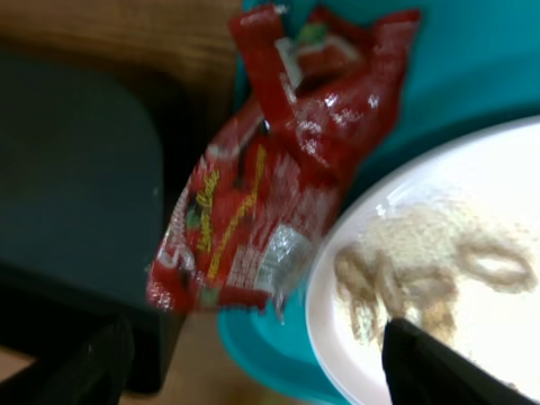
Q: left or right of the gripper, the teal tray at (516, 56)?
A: Right
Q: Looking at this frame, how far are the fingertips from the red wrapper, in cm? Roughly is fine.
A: Roughly 6 cm
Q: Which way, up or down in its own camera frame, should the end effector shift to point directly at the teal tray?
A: Up
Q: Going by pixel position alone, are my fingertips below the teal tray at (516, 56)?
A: Yes
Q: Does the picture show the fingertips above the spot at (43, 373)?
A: Yes
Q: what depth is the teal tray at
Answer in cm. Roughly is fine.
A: Roughly 12 cm
